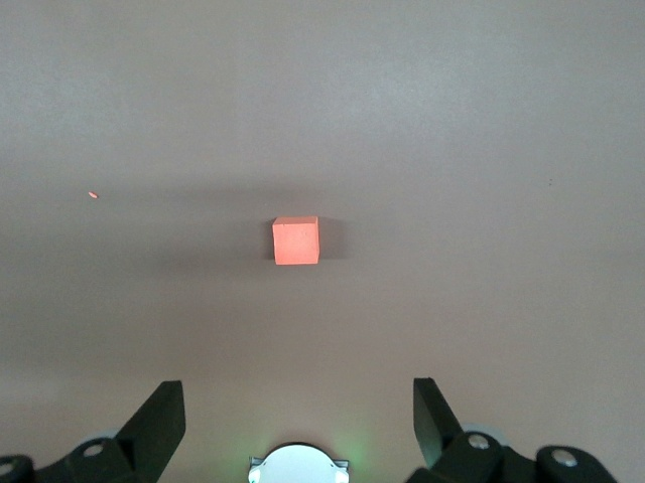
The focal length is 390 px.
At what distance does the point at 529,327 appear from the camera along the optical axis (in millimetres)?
644

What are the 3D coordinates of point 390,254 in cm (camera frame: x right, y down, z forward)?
(10.3, 1.7, 61.7)

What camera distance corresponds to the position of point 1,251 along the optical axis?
2.081ft

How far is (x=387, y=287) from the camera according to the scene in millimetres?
632

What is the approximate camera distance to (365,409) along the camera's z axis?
69.8cm

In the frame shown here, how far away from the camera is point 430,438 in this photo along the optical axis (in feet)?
0.412

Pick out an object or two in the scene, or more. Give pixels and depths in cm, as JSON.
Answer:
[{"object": "orange block", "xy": [296, 242], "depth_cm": 55.4}]

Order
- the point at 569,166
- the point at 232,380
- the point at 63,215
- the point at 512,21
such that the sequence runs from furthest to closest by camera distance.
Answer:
the point at 232,380, the point at 63,215, the point at 569,166, the point at 512,21

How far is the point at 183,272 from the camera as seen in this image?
63.6 centimetres

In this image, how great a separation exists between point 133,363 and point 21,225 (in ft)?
0.957

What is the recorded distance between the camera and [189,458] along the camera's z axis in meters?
0.741

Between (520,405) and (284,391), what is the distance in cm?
41.9

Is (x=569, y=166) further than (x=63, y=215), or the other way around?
(x=63, y=215)

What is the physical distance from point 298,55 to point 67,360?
2.136 feet

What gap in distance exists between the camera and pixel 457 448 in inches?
4.04

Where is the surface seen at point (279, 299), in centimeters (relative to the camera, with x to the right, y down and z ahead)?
(-7.5, 9.3, 64.5)

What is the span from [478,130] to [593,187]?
0.648 feet

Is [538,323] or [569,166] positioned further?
[538,323]
